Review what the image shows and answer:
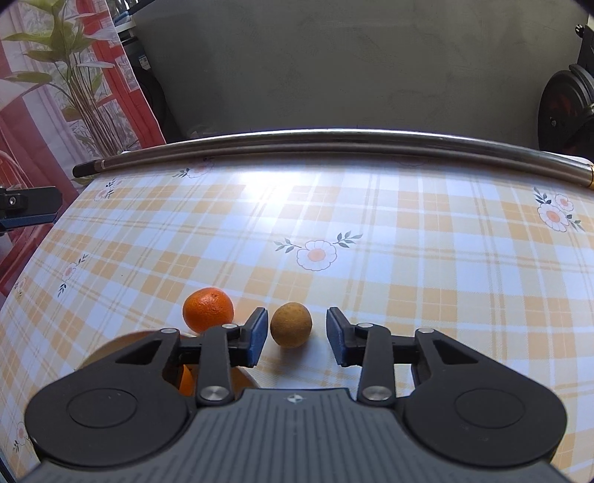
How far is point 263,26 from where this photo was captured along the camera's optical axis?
0.955 m

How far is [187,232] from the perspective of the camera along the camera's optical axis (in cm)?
26.4

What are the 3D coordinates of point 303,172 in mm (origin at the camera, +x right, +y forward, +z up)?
(9, 290, 78)

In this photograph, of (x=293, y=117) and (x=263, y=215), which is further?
(x=293, y=117)

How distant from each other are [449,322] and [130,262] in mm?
291

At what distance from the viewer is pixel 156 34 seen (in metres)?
1.039

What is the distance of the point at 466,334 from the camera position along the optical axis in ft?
0.471

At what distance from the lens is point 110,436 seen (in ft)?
0.115

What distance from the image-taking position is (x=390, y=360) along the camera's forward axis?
69mm

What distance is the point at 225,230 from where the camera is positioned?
0.253 m

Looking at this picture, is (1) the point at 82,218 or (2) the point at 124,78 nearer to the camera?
(1) the point at 82,218

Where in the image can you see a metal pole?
(334, 145)

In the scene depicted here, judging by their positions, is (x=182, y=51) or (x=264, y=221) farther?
(x=182, y=51)

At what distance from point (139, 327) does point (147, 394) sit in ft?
0.588

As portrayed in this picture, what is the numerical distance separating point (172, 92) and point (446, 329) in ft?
5.645

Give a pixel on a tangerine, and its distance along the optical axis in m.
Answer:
[208, 309], 0.166 m

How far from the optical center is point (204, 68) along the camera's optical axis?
1.180m

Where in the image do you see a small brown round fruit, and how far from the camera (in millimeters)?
[290, 324], 155 millimeters

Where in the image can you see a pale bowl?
(111, 347)

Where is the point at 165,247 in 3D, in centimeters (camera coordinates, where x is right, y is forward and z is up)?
(-12.9, 25.6, -0.2)

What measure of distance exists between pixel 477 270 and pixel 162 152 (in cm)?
43.4
